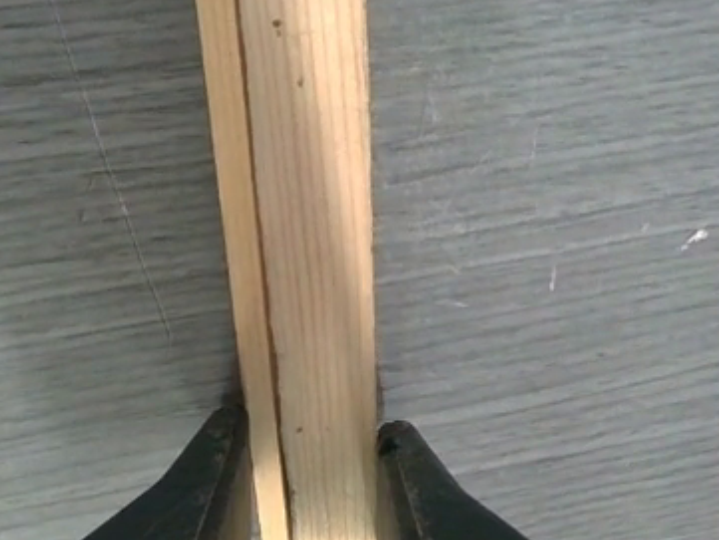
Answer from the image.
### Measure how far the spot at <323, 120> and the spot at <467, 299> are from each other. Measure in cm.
4.5

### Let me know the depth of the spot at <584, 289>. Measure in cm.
15.1

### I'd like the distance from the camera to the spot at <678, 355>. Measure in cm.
16.3

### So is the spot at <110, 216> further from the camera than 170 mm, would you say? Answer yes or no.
no

